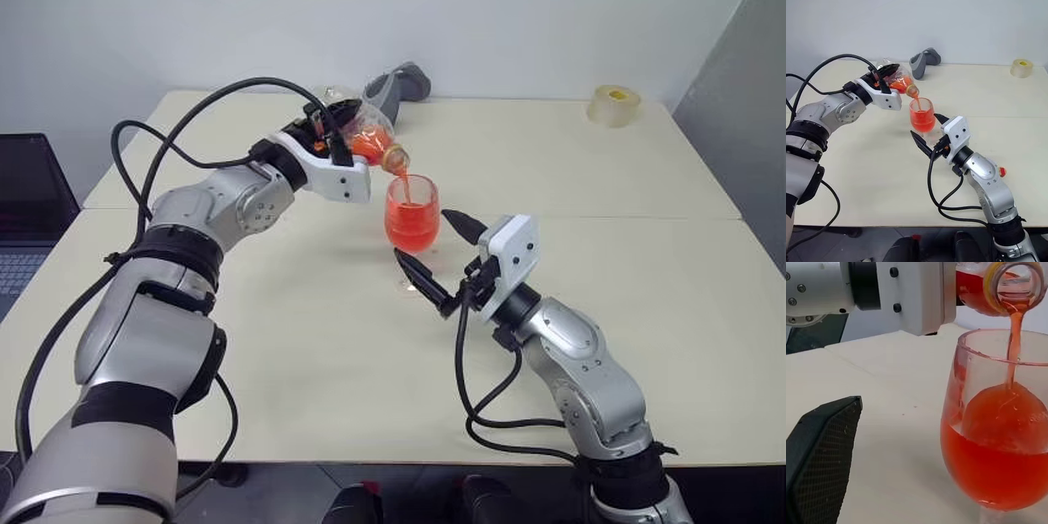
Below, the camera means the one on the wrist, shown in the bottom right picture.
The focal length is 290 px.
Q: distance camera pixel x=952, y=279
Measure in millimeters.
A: I'd say 167 millimeters.
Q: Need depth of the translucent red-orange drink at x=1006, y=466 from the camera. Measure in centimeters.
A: It's 13.6 centimeters away.
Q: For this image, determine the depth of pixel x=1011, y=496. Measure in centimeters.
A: The depth is 14.2 centimeters.
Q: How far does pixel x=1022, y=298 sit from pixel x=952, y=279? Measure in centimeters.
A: roughly 4.1 centimeters
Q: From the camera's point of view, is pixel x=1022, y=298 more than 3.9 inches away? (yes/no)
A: yes
